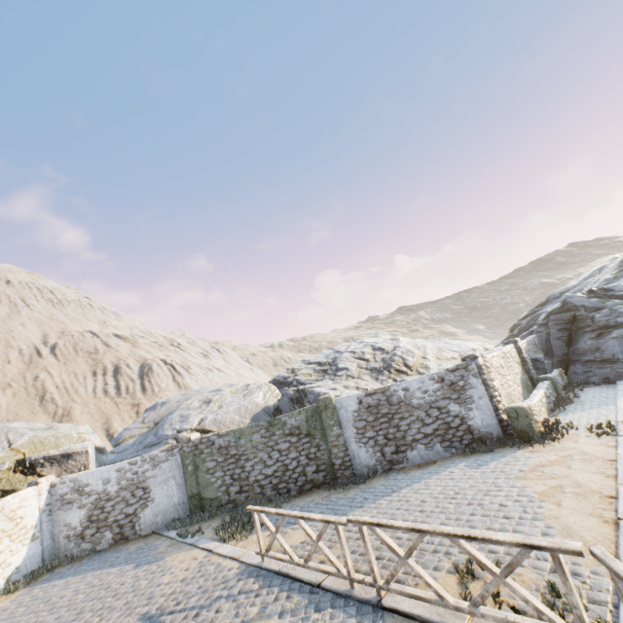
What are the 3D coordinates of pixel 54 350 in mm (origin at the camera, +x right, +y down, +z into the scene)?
(-36643, 5632, 44500)

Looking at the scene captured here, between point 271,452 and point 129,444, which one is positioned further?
point 129,444

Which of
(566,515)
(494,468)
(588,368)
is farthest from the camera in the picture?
(588,368)

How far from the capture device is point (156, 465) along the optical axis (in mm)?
13188

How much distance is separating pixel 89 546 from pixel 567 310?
1028 inches

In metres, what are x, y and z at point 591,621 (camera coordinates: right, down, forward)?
(3.47, 3.84, 3.86)

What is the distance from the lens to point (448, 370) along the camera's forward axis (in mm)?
11844

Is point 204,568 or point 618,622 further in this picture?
point 204,568

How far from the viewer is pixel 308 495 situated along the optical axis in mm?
11492

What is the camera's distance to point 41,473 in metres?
13.8

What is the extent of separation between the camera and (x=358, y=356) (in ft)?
72.7

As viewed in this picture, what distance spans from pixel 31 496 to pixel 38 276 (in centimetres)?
8014

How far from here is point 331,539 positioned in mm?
7746

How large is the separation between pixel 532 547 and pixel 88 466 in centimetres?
1761

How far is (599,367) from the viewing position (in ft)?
51.5

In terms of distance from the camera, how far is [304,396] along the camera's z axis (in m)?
15.8

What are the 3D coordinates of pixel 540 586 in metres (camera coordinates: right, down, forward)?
(3.37, 4.05, 4.59)

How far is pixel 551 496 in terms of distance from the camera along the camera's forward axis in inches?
269

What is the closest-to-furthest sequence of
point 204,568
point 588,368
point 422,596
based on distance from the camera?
1. point 422,596
2. point 204,568
3. point 588,368

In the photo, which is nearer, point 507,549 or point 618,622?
point 618,622

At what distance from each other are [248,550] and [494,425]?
904cm

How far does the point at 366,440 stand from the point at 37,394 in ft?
134

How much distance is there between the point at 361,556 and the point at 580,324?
1768 cm
